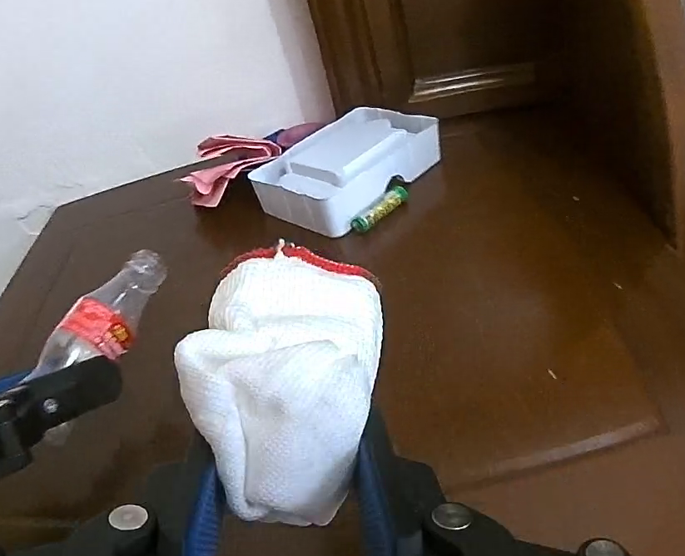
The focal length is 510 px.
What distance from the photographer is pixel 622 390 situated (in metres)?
0.183

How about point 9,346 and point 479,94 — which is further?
point 479,94

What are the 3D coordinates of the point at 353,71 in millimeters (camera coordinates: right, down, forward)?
(10, -157, 367)

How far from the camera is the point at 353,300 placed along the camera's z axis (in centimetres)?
13.6

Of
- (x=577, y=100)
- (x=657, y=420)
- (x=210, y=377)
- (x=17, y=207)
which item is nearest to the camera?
(x=210, y=377)

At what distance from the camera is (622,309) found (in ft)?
0.705

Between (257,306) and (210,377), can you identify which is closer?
(210,377)

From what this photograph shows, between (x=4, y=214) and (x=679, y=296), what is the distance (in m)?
0.569

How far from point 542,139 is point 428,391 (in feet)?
0.775

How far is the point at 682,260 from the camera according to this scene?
0.754 ft

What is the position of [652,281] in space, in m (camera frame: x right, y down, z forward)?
(0.156, 0.001, 0.223)

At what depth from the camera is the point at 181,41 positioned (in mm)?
369

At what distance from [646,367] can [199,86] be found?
379 millimetres

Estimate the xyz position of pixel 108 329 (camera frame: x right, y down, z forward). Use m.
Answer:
(-0.094, 0.021, 0.190)

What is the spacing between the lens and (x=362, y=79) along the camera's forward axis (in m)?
0.371

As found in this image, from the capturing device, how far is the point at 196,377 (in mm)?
100

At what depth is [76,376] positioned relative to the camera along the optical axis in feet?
0.536

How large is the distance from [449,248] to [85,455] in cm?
21.4

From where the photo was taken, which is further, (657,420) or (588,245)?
(588,245)

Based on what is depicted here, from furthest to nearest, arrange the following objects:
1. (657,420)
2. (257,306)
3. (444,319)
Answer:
(444,319) → (657,420) → (257,306)

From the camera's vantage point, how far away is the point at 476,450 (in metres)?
0.180

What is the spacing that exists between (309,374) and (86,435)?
17.2cm

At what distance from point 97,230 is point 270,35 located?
21.1 cm
